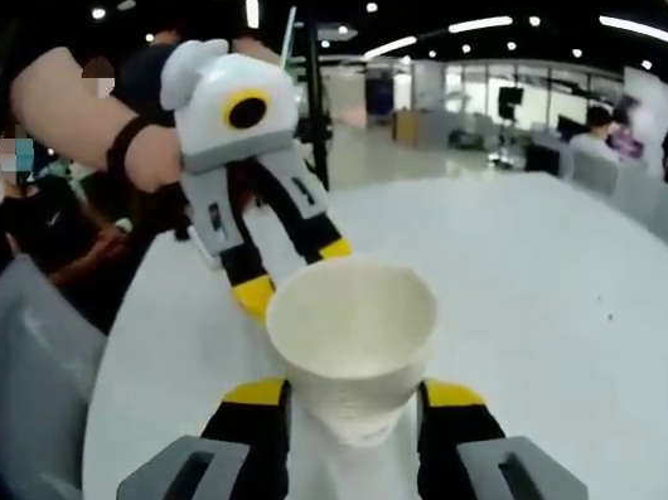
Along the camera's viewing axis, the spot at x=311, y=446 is 14.8 cm out.
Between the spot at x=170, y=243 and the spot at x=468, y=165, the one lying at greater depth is the spot at x=468, y=165.
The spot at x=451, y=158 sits 422.7 cm from the camera.
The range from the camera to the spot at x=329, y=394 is 8.9 cm.
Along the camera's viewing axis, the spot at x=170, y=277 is 34.2 cm out.
